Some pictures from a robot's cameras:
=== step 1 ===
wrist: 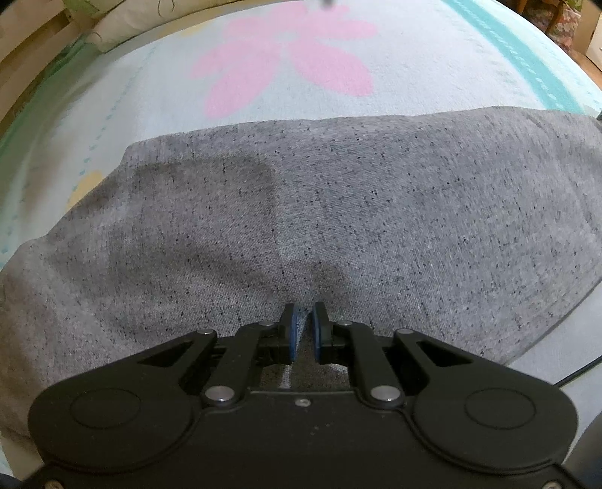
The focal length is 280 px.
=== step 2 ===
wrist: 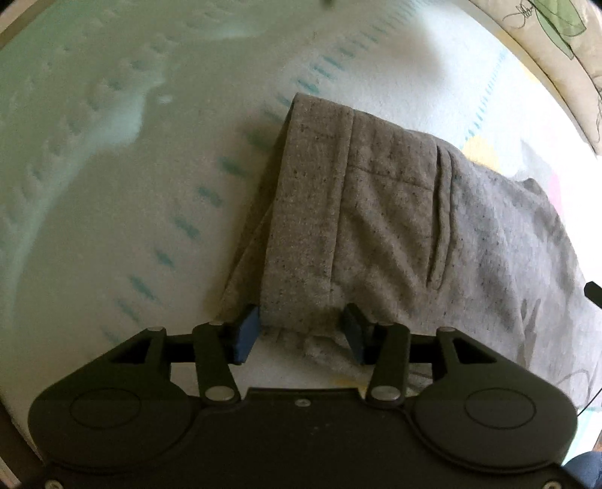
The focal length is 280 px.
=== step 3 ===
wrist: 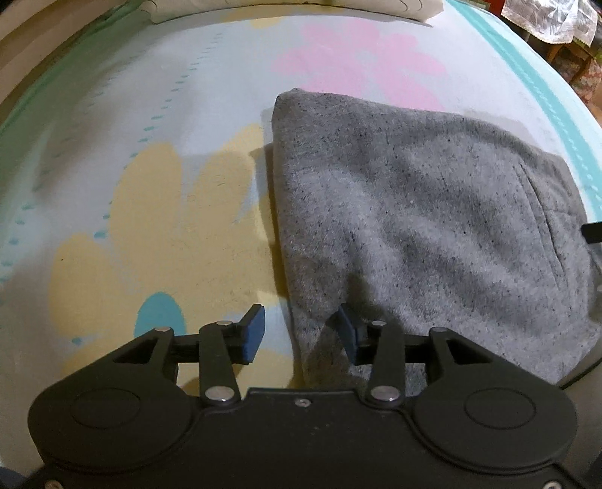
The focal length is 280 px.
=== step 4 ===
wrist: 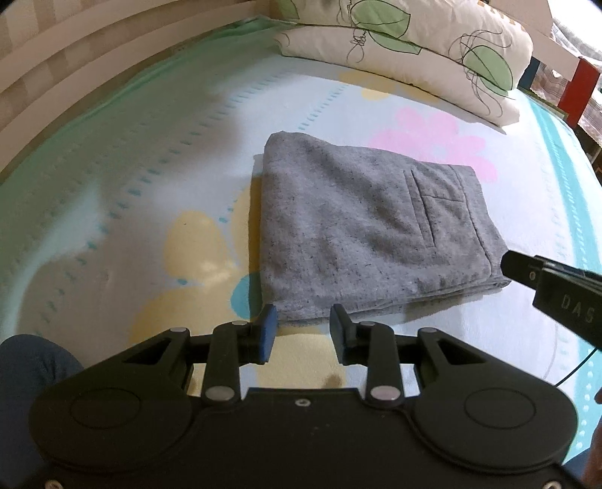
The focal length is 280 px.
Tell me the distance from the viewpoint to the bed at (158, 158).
Around 367 millimeters
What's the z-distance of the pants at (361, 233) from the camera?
Around 256 millimeters
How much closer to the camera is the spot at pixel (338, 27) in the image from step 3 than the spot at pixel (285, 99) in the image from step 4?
142 millimeters
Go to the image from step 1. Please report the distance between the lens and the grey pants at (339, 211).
Around 156 millimeters
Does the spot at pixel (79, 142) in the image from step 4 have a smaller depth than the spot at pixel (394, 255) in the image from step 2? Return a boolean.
False
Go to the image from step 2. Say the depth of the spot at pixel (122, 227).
Around 151 millimeters
